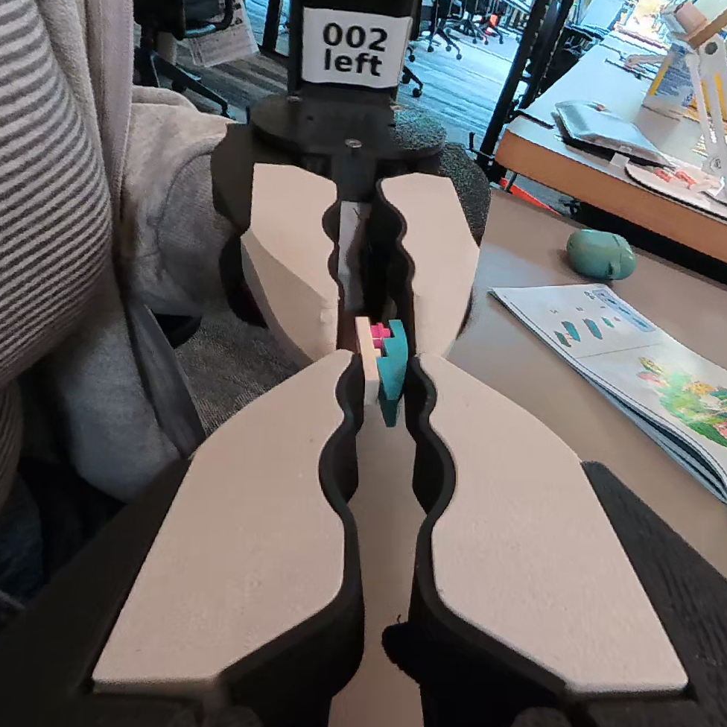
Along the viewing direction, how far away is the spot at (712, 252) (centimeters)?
56.5
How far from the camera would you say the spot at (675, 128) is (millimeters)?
1032
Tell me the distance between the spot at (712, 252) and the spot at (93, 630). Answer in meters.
0.631
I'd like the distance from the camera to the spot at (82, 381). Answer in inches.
12.5
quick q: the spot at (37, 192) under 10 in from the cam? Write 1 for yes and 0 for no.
1
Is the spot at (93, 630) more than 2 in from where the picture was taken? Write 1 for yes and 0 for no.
1
